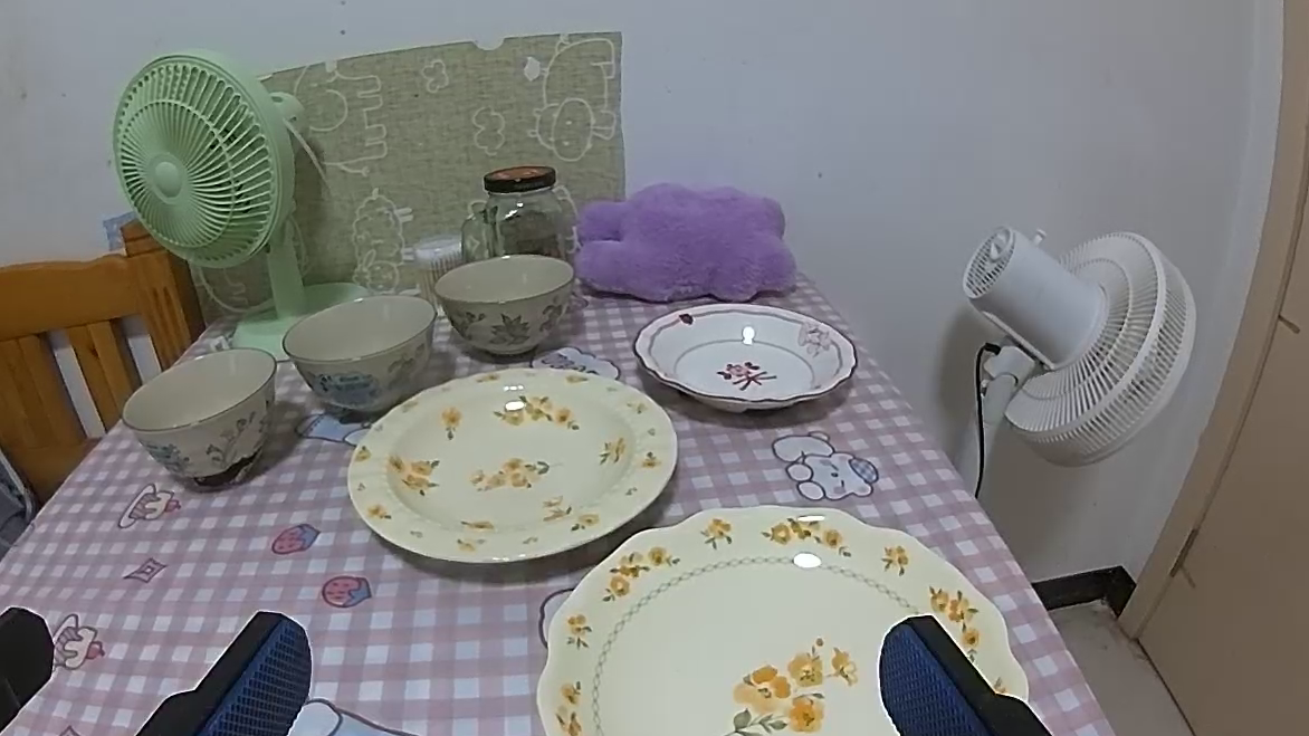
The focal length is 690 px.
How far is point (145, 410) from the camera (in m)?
0.444
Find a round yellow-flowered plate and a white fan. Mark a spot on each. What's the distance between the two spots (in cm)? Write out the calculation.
Round yellow-flowered plate: pixel (502, 462), depth ≈ 46.0 cm
White fan: pixel (1098, 327), depth ≈ 59.1 cm
Gap across the image ≈ 62.0 cm
Depth gap = 59.1 - 46.0 = 13.1 cm
Straight-line distance = √(gap across the image² + depth gap²) = √(62.0² + 13.1²) = 63.4 cm
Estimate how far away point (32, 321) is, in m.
0.748
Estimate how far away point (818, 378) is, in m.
0.528
